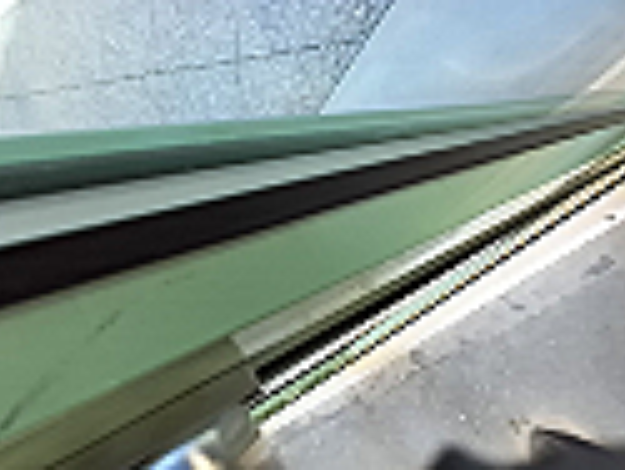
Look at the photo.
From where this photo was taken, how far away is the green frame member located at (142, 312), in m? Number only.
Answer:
0.156
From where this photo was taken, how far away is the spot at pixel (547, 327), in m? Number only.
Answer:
1.009
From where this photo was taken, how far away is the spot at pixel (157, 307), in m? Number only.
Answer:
0.160
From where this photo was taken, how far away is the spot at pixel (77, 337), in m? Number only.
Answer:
0.142
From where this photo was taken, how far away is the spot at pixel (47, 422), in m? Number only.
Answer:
0.163
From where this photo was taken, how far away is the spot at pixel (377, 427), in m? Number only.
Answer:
1.494
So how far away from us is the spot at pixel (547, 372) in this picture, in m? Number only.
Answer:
1.034
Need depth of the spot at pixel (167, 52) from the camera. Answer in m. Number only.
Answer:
1.442
